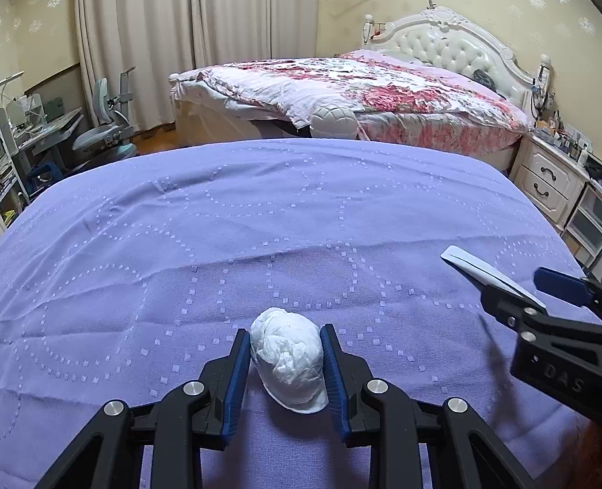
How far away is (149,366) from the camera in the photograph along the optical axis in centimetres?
11.7

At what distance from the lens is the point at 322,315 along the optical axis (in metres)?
0.150

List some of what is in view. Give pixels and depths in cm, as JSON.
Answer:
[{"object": "crumpled white tissue ball", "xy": [287, 363], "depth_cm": 9.5}]

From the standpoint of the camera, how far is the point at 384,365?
126 mm

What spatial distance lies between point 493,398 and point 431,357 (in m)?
0.050

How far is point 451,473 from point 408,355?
9.2 cm

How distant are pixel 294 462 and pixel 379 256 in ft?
0.461

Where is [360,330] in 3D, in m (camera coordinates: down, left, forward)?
(0.047, -0.034, 0.142)

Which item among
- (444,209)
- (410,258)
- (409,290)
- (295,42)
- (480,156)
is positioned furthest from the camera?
(295,42)

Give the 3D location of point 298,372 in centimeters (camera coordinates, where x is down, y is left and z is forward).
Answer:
(4.8, 0.1, 9.3)

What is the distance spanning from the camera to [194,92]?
113.7cm

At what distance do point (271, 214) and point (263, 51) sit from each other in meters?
2.954

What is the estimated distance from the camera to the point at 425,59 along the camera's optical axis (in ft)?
5.895

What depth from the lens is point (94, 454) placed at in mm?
38

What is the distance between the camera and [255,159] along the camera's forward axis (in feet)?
0.962

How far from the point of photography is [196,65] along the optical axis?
6.667 feet

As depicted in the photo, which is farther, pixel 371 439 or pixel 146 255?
pixel 146 255

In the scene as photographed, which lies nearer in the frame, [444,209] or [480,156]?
[444,209]
